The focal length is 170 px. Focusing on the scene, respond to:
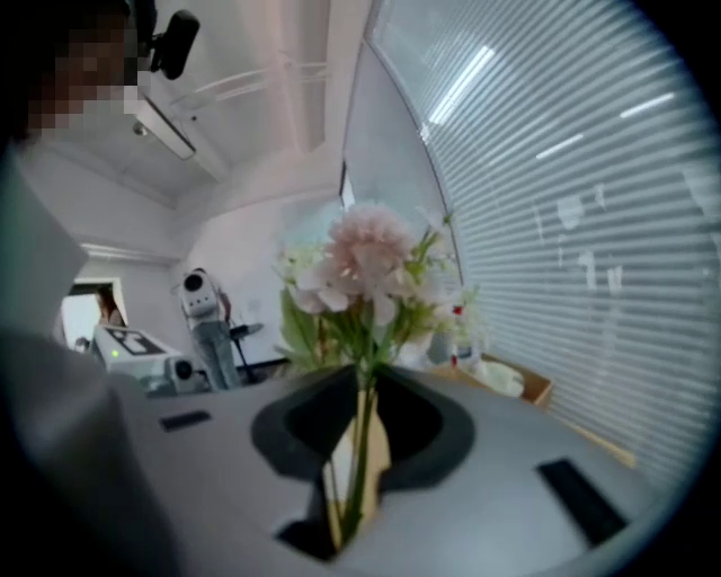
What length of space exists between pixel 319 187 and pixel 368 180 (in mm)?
1675

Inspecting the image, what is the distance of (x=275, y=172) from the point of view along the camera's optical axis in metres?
2.29

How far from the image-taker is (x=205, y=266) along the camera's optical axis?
214.4 cm

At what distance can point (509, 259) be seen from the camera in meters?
0.33

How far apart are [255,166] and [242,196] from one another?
0.59 meters

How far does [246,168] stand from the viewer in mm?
2220

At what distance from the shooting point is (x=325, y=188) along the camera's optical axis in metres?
2.39

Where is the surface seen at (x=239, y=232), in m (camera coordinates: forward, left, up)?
(2.222, 1.877, 0.793)

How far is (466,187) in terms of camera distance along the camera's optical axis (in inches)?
15.48

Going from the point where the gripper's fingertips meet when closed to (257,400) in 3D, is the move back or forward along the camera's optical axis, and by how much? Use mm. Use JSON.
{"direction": "back", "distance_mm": 52}

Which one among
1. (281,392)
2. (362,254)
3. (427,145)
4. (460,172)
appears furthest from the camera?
(427,145)

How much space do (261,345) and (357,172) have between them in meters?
2.58

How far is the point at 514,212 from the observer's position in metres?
0.29

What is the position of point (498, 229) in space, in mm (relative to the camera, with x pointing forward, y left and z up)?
(342, -333, 135)

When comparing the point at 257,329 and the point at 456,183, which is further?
the point at 257,329

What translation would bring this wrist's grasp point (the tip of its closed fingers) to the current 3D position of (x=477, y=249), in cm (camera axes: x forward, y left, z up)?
(31.9, -33.2, 15.2)

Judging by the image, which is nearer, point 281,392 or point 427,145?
point 281,392

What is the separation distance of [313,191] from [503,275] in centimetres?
268.5

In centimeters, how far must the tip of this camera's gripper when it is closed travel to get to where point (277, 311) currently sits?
255.2

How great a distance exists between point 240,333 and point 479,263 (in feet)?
8.11

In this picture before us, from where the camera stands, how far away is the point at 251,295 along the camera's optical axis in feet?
7.43

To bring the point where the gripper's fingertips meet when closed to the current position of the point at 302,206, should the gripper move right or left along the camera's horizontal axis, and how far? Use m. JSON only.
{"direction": "left", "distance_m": 0.884}

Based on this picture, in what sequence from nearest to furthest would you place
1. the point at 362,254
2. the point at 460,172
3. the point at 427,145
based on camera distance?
1. the point at 362,254
2. the point at 460,172
3. the point at 427,145

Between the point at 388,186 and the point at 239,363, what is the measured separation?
292.4 cm

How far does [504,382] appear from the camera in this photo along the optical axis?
0.28 metres

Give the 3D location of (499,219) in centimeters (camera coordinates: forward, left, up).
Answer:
(33.0, -33.0, 15.7)

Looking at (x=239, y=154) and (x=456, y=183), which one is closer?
(x=456, y=183)
